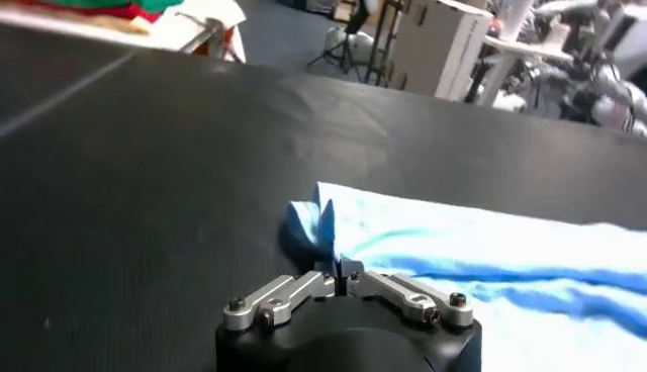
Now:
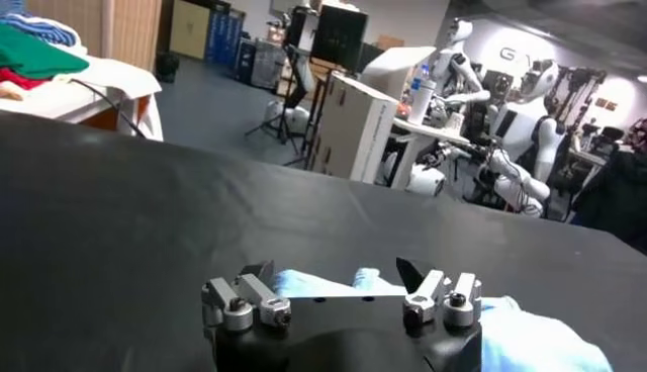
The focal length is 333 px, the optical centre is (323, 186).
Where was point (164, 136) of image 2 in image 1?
hidden
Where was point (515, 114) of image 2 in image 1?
[633, 20]
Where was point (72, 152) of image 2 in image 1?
[211, 80]
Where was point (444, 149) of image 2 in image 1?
[532, 70]
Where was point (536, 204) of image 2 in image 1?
[643, 130]
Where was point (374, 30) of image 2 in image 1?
out of view
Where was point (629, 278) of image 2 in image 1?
out of view
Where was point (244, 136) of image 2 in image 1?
[307, 67]
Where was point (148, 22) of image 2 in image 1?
out of view
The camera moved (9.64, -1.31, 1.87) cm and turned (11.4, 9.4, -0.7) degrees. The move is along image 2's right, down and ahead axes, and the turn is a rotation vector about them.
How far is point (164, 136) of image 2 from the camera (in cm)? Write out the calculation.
In image 1: hidden, so can't triangulate
Depth ~ 266.6 cm
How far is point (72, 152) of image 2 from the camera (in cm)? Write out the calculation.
In image 1: (211, 80)
Lens distortion: small
Corrected for the turn = (211, 80) rotated by (-11.4, -9.4, 0.7) degrees = (154, 143)
Disparity in x = 154 - 72 = 82 px
Pixels from centre = 154 - 323 = -169 px
Depth = (focal length * move right - pixels from centre * move ahead) / disparity = (333 * 9.64 - (-169) * 1.87) / 82 = (3210.12 - (-316.03)) / 82 = 3526.15 / 82 = 43.0 cm
